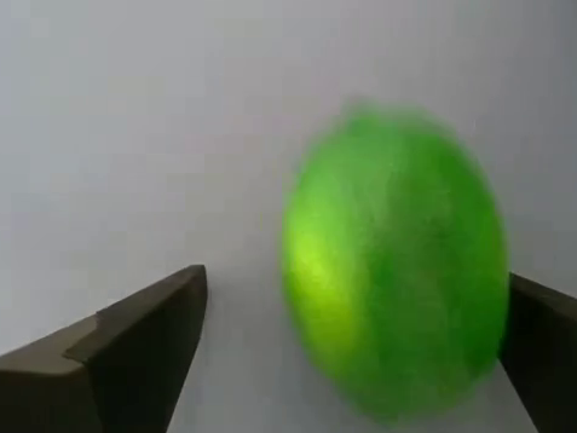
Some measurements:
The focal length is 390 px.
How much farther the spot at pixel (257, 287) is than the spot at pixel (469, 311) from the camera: three centimetres.
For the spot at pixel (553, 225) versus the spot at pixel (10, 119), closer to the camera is the spot at pixel (553, 225).
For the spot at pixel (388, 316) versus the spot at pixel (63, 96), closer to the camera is the spot at pixel (388, 316).
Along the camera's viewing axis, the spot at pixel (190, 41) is fourteen centimetres out.
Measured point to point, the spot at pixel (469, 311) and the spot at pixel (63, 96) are fifteen centimetres apart.
